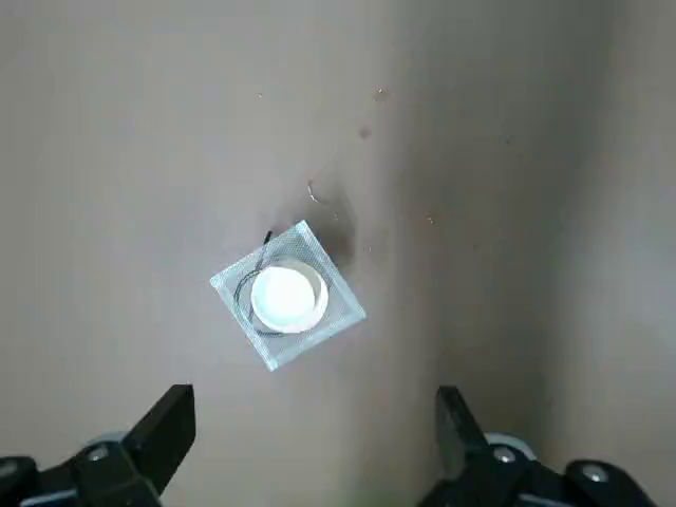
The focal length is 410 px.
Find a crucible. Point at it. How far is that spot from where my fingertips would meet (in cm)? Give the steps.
Where the fingertips would meet: at (318, 392), depth ≈ 15.6 cm
Crucible: at (286, 295), depth ≈ 43.0 cm
Forward = object depth - fingertip depth = 43.0 - 15.6 = 27.4 cm
Right of the fingertips ≈ -4.7 cm
Down from the fingertips ≈ -1.3 cm
Straight-line distance = √(forward² + right² + down²) = √(27.4² + (-4.7)² + (-1.3)²) = 27.8 cm
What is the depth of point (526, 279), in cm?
57.6
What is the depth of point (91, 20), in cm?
51.6
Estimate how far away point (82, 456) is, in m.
0.10
